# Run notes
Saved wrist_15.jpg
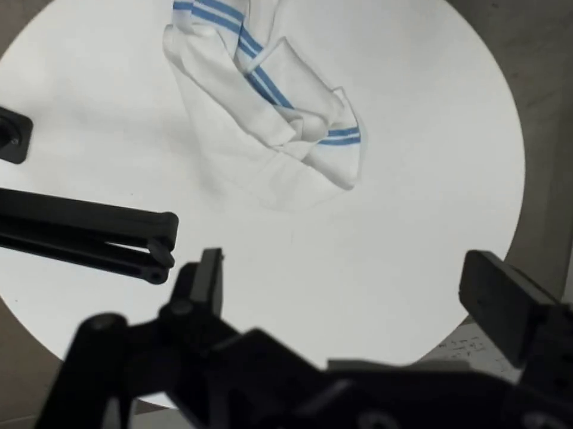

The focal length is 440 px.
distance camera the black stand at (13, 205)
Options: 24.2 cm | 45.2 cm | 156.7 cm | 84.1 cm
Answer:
45.2 cm
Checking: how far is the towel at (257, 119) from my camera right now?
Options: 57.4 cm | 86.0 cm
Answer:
57.4 cm
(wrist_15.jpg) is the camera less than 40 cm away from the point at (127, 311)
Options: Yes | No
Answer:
No
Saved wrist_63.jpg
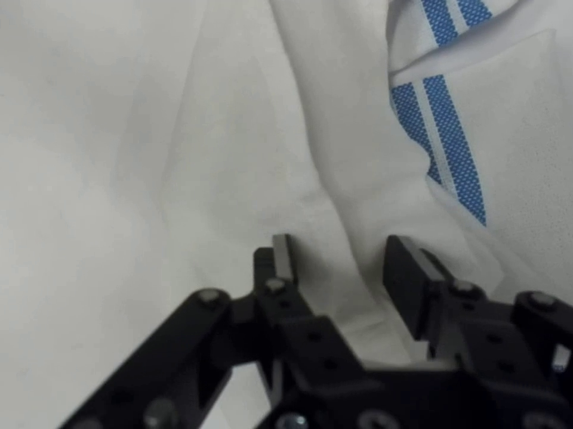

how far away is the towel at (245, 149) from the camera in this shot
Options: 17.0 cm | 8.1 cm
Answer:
17.0 cm
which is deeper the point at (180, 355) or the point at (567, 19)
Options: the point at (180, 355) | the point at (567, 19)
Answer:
the point at (567, 19)
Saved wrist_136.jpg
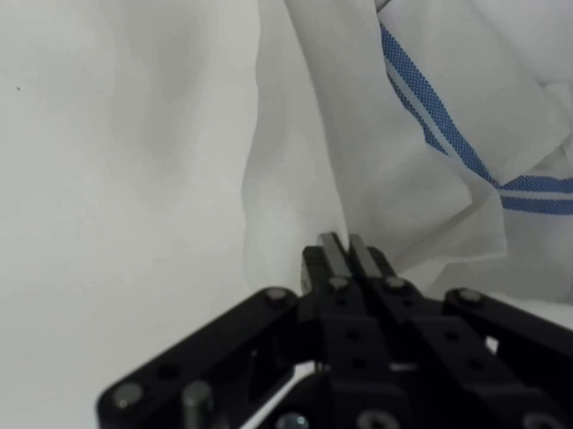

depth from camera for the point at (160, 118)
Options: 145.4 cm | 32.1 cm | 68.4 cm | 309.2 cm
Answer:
32.1 cm
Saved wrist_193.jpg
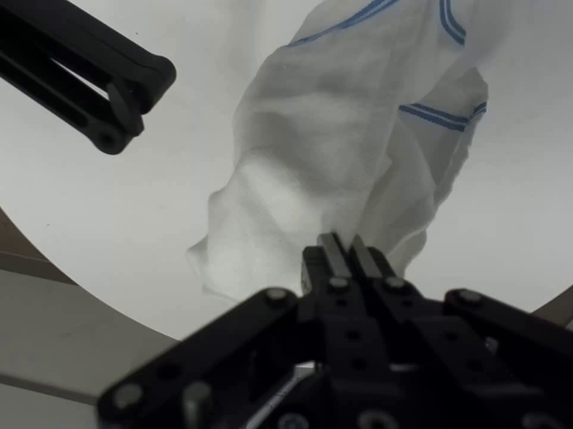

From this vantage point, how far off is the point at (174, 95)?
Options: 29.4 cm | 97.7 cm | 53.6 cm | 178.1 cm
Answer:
53.6 cm
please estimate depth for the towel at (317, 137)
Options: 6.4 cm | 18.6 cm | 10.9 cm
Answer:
18.6 cm
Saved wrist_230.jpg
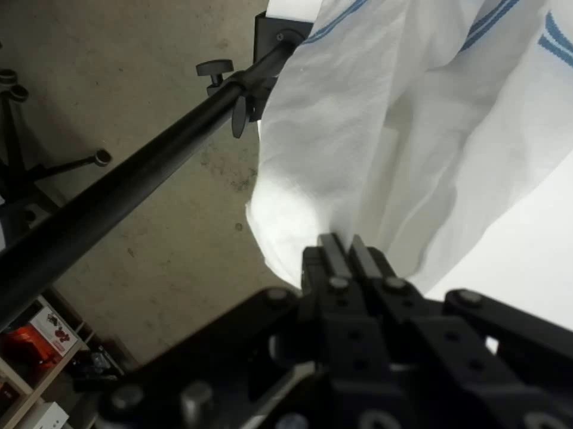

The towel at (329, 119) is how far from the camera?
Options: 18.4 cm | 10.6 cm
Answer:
18.4 cm
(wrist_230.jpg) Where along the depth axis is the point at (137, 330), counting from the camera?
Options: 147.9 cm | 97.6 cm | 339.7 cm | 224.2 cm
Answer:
224.2 cm
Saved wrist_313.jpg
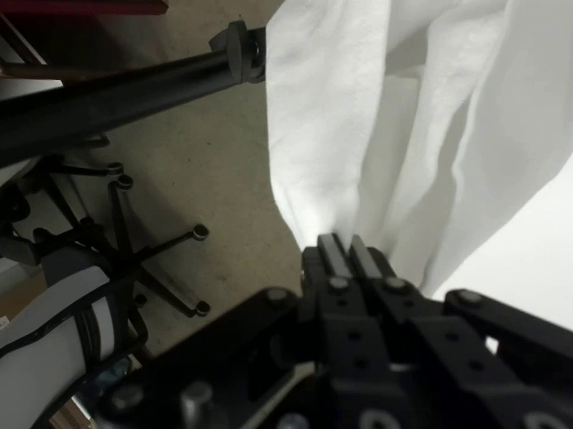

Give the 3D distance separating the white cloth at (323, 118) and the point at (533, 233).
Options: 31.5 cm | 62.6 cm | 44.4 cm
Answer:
44.4 cm
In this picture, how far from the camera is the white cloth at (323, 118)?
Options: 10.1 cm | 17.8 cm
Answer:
17.8 cm
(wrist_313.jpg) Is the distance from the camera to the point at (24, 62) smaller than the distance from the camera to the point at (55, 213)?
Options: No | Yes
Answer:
Yes
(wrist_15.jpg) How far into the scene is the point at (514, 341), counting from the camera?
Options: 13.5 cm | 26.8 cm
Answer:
13.5 cm
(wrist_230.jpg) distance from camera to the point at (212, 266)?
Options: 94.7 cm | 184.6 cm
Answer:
184.6 cm
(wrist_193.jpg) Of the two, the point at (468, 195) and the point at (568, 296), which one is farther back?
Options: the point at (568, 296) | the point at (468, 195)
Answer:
the point at (568, 296)
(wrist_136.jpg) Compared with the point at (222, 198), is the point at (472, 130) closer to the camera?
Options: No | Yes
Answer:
Yes
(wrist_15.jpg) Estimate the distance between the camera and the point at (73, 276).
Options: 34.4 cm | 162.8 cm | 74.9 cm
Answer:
74.9 cm
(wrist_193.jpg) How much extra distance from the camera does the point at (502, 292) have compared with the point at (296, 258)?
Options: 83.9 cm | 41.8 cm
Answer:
41.8 cm
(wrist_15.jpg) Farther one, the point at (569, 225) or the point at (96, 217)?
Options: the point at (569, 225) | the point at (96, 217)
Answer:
the point at (569, 225)
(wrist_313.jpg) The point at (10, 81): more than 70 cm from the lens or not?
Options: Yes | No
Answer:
Yes
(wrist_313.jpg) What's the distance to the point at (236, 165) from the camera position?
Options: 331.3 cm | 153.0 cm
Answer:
153.0 cm
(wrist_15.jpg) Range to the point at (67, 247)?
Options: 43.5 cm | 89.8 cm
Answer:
43.5 cm
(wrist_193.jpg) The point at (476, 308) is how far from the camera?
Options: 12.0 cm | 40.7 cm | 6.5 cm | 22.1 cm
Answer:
12.0 cm
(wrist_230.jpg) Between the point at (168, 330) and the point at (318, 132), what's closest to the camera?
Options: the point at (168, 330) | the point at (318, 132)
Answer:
the point at (318, 132)
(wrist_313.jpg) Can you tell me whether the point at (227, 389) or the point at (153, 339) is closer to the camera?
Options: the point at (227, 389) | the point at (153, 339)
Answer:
the point at (227, 389)
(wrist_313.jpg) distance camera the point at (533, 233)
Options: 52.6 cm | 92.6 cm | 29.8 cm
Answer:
52.6 cm
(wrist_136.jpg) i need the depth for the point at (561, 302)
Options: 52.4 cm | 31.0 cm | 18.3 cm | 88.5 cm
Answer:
31.0 cm
